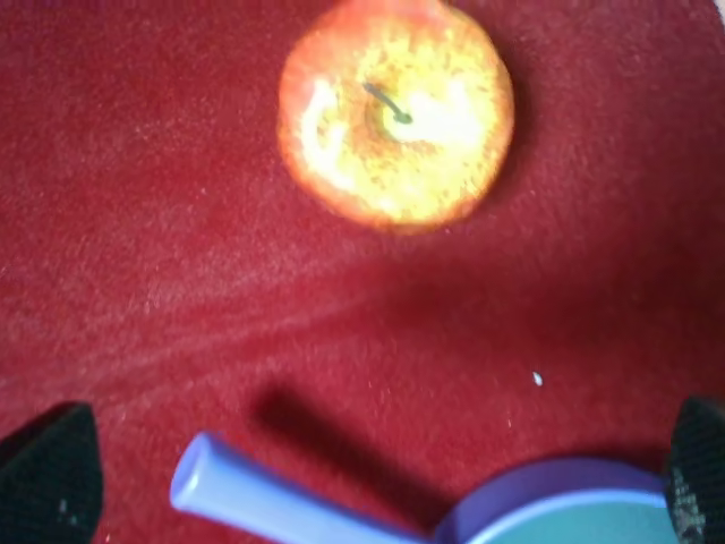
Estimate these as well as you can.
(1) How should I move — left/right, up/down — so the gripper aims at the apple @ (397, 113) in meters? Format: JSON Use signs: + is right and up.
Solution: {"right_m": 0.005, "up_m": 0.042}
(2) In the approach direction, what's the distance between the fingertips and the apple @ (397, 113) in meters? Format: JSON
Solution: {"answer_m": 0.097}
